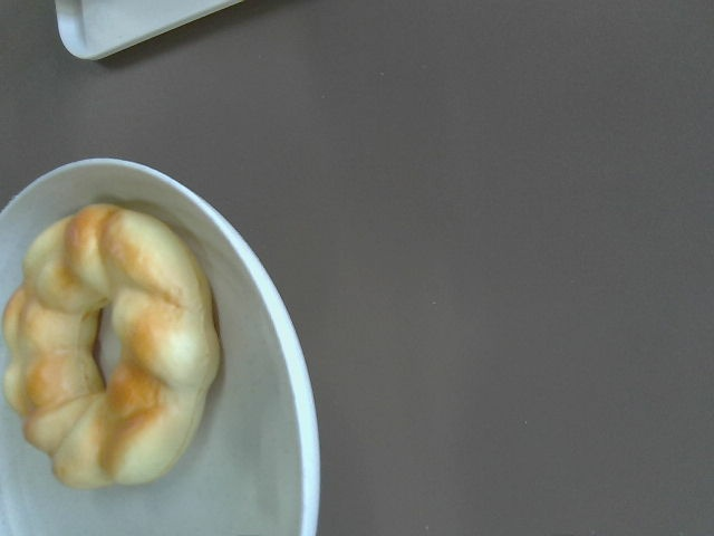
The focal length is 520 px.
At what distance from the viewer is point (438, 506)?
12.19 inches

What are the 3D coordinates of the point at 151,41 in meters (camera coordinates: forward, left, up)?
(0.378, 0.152, 0.165)

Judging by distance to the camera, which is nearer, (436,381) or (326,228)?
(436,381)

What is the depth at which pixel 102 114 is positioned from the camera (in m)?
0.398

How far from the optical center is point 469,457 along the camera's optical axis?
30.2 centimetres

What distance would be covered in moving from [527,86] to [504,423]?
19.0 centimetres

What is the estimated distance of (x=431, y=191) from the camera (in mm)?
305

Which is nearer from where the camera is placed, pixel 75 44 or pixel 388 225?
pixel 388 225

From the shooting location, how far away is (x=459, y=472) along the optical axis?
0.305m

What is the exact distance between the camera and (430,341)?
0.309 m

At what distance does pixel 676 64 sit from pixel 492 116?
0.092 meters

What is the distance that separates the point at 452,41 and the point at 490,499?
0.266m

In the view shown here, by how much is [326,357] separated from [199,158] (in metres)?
0.167

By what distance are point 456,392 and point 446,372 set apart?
0.042ft

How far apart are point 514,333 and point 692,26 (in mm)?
179

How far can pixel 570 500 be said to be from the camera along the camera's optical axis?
28.3cm

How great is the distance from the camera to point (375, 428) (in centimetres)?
32.3

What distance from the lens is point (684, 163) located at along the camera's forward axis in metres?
0.259

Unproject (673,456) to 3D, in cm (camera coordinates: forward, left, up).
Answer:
(26.5, -16.2, -9.8)

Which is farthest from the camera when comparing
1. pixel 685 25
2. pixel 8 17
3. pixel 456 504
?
pixel 8 17

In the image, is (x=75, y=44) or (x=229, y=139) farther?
(x=75, y=44)

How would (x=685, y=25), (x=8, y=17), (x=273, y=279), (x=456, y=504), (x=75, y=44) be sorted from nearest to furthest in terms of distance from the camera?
(x=685, y=25), (x=456, y=504), (x=273, y=279), (x=75, y=44), (x=8, y=17)

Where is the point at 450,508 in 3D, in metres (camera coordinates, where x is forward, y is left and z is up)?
(0.307, -0.055, -0.144)
